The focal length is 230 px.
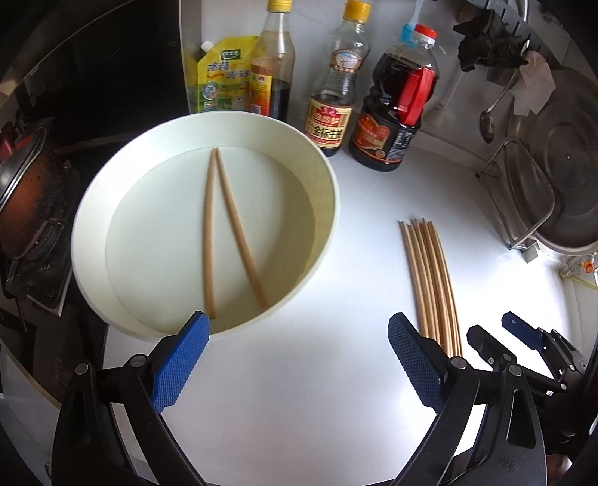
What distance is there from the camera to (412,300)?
0.25 m

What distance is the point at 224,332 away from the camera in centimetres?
13.9

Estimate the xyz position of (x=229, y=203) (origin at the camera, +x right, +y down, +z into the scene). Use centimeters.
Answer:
(-8.0, -5.3, 25.0)

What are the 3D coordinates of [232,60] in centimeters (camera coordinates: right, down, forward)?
(-11.9, -33.8, 29.2)

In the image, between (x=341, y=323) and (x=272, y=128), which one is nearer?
(x=341, y=323)

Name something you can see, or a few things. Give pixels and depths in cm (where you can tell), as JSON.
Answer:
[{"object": "white round basin", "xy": [329, 194], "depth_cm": 22.2}, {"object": "dark pot", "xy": [26, 202]}, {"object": "yellow pouch", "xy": [221, 79], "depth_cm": 31.2}]

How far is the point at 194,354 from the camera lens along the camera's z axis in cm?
8.8

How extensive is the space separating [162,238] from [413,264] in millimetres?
309

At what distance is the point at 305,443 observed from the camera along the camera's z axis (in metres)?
0.17

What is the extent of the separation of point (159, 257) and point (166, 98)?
29.6 cm

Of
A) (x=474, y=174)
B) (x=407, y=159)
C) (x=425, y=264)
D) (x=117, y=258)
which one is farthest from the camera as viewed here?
(x=474, y=174)

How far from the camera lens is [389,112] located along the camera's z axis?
10.66 inches

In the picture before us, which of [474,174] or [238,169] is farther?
[474,174]

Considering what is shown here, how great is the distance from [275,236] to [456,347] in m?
0.27

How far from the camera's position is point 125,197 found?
0.784ft

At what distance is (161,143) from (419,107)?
0.36 meters

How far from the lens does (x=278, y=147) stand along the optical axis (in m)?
0.28

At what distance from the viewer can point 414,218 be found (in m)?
0.32
